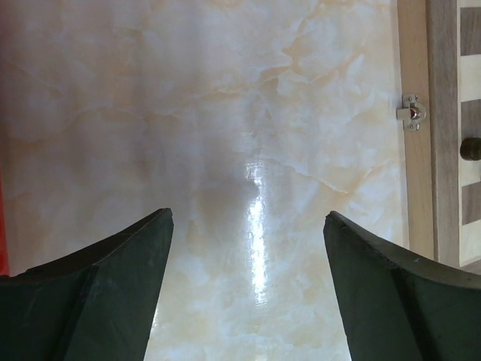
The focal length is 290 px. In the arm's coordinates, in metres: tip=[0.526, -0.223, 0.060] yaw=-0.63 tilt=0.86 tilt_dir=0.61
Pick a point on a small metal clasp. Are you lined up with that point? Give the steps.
Small metal clasp: at (413, 113)
Going straight down, the gripper lands at: (226, 207)
Offset right in the image ≈ 0.133 m
Offset up in the image ≈ 0.062 m
Image right, in the arm's axes = (cos(yaw), sin(yaw)) = (cos(-0.63), sin(-0.63)) = (0.808, -0.589)
Image up, in the arm's axes = (-sin(yaw), cos(yaw)) = (0.589, 0.808)
Move = offset right × image right + offset up × image up = 0.133 × (0.808, -0.589) + 0.062 × (0.589, 0.808) = (0.144, -0.028) m
Target = tip + move = (0.526, -0.223) + (0.144, -0.028) = (0.670, -0.251) m
Distance to move = √(0.144² + (-0.028)²) = 0.147 m
Lined up (within 0.02 m)? 0.147 ≥ 0.02, so no
